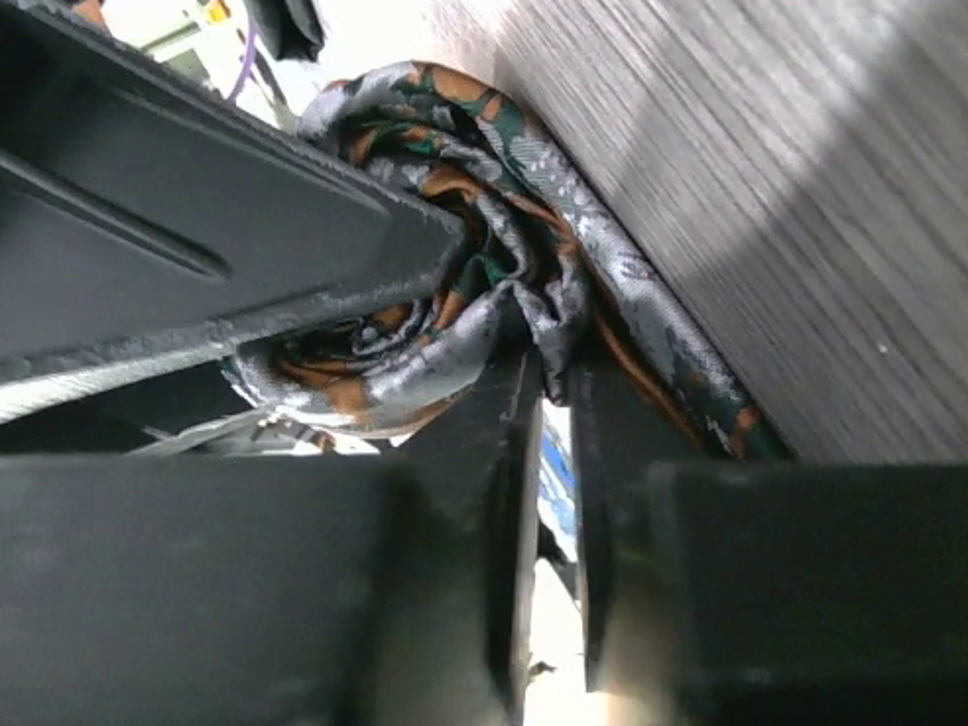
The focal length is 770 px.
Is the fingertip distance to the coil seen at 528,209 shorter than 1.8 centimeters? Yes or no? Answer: no
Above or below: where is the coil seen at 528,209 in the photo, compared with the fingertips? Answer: above
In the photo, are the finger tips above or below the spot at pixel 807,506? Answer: above
